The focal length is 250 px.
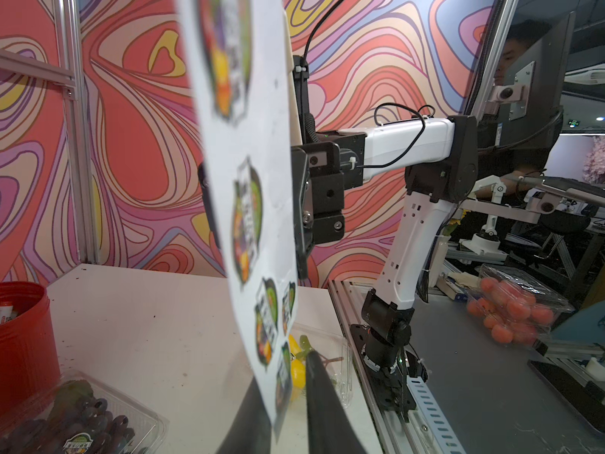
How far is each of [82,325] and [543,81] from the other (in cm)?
111.1

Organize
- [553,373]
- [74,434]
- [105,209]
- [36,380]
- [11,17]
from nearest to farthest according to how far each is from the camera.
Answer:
1. [74,434]
2. [36,380]
3. [11,17]
4. [553,373]
5. [105,209]

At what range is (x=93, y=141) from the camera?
2.144 feet

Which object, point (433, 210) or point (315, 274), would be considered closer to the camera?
point (433, 210)

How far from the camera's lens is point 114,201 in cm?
70.4

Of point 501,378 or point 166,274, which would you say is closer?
point 501,378

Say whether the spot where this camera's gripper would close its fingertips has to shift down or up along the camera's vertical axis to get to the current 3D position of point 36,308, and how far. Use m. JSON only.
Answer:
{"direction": "down", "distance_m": 0.053}

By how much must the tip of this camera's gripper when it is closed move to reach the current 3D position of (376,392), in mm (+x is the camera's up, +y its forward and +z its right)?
(-235, 381, 139)

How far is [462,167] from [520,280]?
1.681ft

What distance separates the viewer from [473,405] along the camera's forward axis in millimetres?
499

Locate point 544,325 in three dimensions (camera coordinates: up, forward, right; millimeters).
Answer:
(-227, 657, 592)

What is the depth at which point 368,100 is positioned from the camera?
69.9 centimetres

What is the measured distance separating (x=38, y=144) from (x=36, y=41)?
202mm

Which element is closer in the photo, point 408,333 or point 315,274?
point 408,333

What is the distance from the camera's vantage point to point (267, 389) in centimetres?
7.1

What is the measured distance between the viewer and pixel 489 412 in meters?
0.492

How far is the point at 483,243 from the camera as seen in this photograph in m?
1.295

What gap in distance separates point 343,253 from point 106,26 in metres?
0.843

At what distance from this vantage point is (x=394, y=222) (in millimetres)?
809

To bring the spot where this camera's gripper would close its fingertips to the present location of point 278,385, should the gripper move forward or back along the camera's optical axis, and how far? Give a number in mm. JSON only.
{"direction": "back", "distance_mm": 18}

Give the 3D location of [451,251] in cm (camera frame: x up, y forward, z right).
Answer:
(-10.6, 125.6, 70.9)

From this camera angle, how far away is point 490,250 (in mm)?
1281

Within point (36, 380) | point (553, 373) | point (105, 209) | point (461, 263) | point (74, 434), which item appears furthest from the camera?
point (461, 263)

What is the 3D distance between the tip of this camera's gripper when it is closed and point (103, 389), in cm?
38.9

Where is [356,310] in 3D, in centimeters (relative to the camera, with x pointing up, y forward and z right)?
(-21.6, 71.8, 14.9)

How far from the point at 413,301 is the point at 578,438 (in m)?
0.353

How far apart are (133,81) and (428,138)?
2.312 ft
